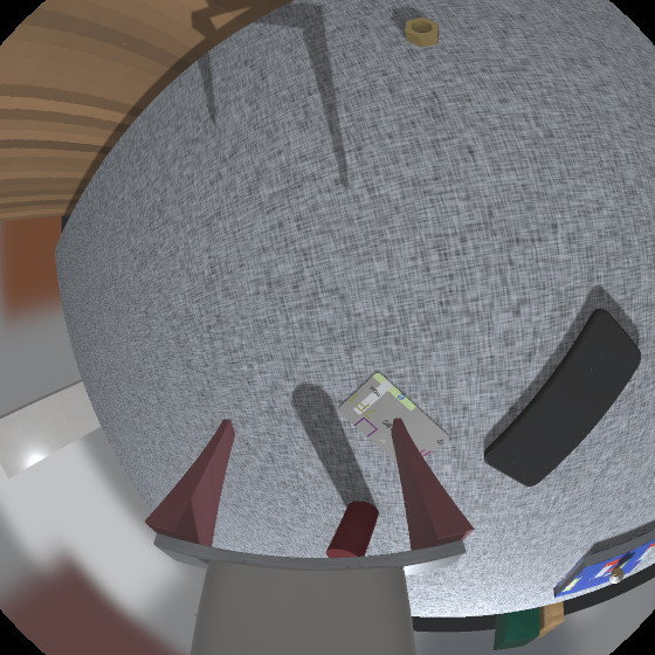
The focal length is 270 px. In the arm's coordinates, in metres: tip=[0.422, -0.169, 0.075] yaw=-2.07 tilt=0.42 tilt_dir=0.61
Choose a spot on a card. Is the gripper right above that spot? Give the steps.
Card: pixel (379, 414)
Where the gripper would land: (353, 372)
Gap right in the image: about 0.025 m
Gap up in the image: about -0.035 m
Image right, in the arm's axes = (cos(yaw), sin(yaw)) = (cos(-2.07), sin(-2.07)) = (-0.479, -0.878)
Image up, in the arm's axes = (-sin(yaw), cos(yaw)) = (0.878, -0.479)
Move = gap right * image right + gap up * image up = 0.025 * (-0.479, -0.878) + (-0.035) * (0.878, -0.479) = (-0.043, -0.005) m
Target = tip + move = (0.422, -0.169) + (-0.043, -0.005) = (0.379, -0.174) m
Distance to move = sqrt((-0.043)^2 + (-0.005)^2) = 0.043 m
Lined up (within 0.02 m)? 0.043 >= 0.02, so no
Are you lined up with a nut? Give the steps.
Nut: pixel (418, 39)
Where the gripper would land: (353, 372)
Gap right in the image: about 0.063 m
Gap up in the image: about 0.273 m
Image right, in the arm's axes = (cos(yaw), sin(yaw)) = (cos(-2.07), sin(-2.07)) = (-0.479, -0.878)
Image up, in the arm's axes = (-sin(yaw), cos(yaw)) = (0.878, -0.479)
Move = gap right * image right + gap up * image up = 0.063 * (-0.479, -0.878) + 0.273 * (0.878, -0.479) = (0.210, -0.186) m
Target = tip + move = (0.422, -0.169) + (0.210, -0.186) = (0.632, -0.355) m
Distance to move = sqrt(0.210^2 + (-0.186)^2) = 0.281 m
Lined up (within 0.02 m)? 0.281 >= 0.02, so no
